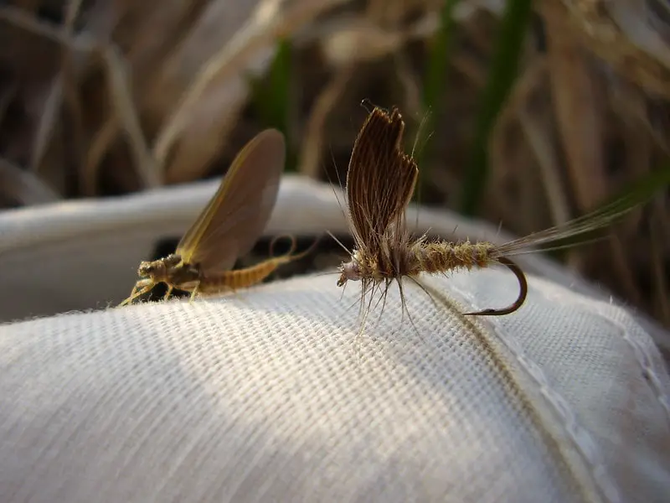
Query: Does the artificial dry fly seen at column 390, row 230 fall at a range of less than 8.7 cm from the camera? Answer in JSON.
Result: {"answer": true}
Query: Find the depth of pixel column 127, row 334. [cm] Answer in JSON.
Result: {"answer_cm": 6.2}
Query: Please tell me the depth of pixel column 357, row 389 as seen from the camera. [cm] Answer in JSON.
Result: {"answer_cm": 5.8}
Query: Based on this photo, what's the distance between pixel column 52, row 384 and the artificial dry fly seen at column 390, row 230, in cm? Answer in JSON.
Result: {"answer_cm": 2.6}
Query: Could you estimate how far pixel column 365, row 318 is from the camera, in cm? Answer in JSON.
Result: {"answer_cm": 6.5}
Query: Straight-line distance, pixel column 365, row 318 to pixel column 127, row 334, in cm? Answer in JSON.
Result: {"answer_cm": 1.7}
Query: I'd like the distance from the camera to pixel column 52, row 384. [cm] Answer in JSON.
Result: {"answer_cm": 5.9}
